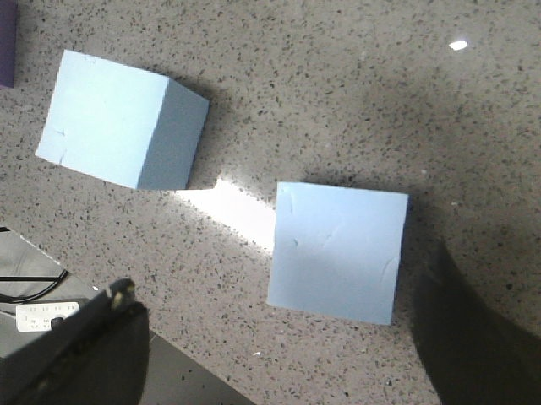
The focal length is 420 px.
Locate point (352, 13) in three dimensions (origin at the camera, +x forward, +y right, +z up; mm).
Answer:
(245, 49, 105)

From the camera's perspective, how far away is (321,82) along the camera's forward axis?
9.80 inches

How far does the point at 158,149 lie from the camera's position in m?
0.218

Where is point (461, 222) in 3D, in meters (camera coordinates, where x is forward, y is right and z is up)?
(0.234, 0.108, -0.017)

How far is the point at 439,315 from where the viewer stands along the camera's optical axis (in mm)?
98

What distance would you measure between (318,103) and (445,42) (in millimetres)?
77

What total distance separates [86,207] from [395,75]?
213 millimetres

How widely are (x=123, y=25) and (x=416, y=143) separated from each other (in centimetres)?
19.9

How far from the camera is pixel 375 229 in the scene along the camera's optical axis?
7.29 inches

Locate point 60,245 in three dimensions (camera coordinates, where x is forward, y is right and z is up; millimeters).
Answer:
(284, -140, -36)

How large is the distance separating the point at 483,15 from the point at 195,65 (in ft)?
0.554

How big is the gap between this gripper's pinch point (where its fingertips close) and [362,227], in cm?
8.2

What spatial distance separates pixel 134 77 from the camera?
0.687ft

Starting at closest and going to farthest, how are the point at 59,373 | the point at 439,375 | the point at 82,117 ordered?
the point at 59,373 < the point at 439,375 < the point at 82,117

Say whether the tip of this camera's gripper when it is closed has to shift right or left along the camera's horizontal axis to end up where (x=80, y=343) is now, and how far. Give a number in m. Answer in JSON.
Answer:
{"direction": "left", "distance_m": 0.040}

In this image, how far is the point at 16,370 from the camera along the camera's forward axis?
73 mm

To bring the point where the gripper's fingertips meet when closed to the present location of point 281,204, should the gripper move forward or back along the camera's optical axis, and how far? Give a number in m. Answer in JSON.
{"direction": "forward", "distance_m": 0.077}

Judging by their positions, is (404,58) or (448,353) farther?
(404,58)

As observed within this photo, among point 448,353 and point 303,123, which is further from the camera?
point 303,123

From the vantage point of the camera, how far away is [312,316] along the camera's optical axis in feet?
0.823

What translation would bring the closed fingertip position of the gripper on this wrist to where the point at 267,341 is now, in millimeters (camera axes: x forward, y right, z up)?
(140, -3, -59)

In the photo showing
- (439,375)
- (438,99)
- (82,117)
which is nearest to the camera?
(439,375)

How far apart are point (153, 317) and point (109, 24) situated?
0.636ft

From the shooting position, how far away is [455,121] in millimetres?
234

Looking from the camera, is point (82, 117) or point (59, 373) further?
point (82, 117)

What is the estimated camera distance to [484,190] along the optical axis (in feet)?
0.760

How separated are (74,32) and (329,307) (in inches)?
9.51
